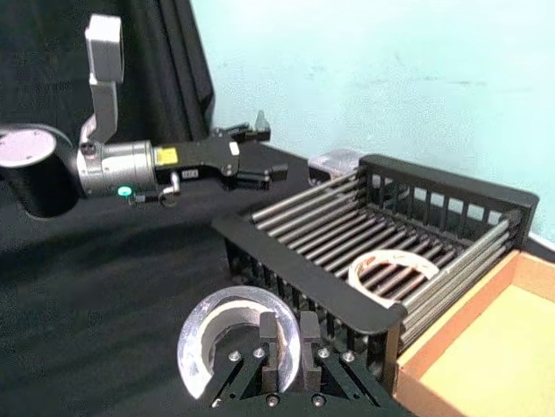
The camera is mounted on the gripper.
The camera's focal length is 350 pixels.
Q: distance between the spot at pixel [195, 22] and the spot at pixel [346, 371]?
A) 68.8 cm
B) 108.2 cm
B
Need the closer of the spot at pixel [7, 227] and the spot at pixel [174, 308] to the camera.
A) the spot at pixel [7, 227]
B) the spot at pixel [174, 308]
B
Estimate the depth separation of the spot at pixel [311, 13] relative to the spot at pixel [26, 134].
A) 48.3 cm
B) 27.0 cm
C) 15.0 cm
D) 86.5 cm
B
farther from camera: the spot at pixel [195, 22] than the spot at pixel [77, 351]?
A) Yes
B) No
A
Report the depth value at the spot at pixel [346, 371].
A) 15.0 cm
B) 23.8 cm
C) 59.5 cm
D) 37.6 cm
A
